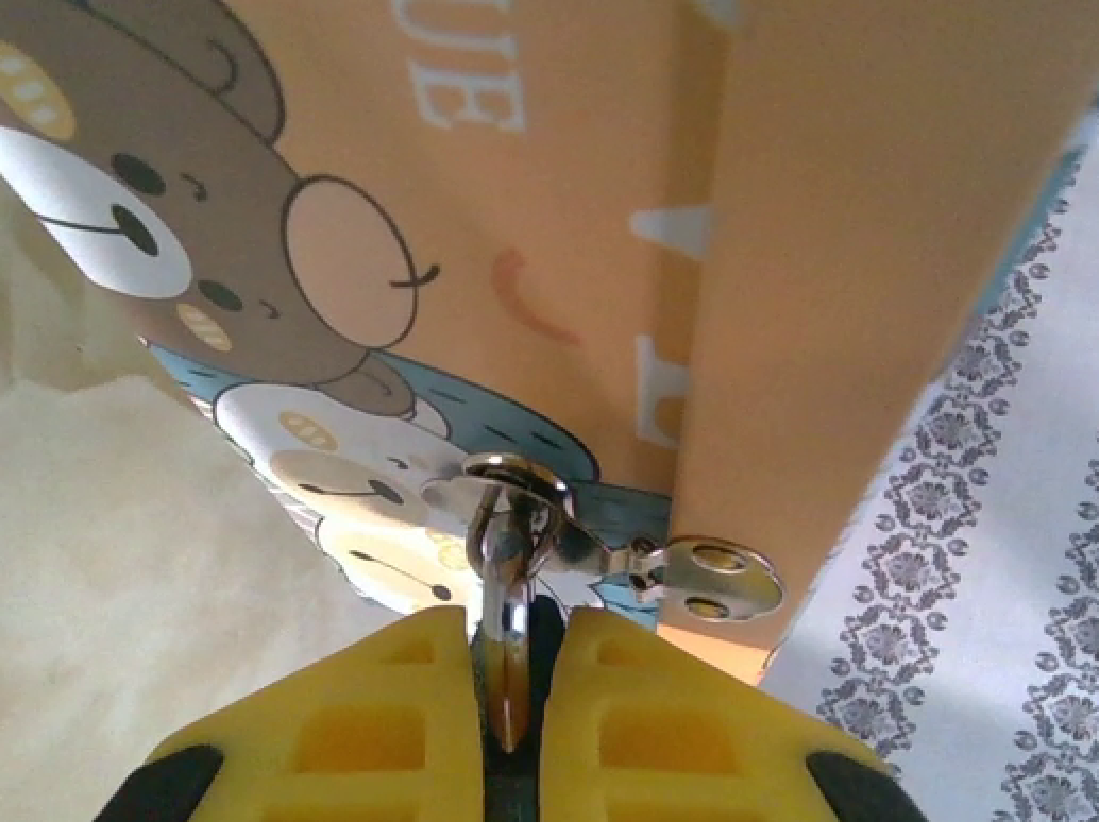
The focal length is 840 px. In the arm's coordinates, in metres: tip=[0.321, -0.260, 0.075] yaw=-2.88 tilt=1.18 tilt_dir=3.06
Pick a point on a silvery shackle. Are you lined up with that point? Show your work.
Silvery shackle: pixel (515, 487)
Where the gripper would land if lowered vertically: (104, 486)
Gap right in the image ≈ 0.004 m
Gap up in the image ≈ 0.026 m
Image right, in the arm's axes = (cos(yaw), sin(yaw)) = (cos(-2.88), sin(-2.88)) = (-0.966, -0.259)
Image up, in the arm's axes = (-sin(yaw), cos(yaw)) = (0.259, -0.966)
Move = gap right * image right + gap up * image up = 0.004 * (-0.966, -0.259) + 0.026 * (0.259, -0.966) = (0.003, -0.026) m
Target = tip + move = (0.321, -0.260) + (0.003, -0.026) = (0.324, -0.286) m
Distance to move = sqrt(0.003^2 + (-0.026)^2) = 0.026 m
Lined up (within 0.02 m)? 0.026 >= 0.02, so no
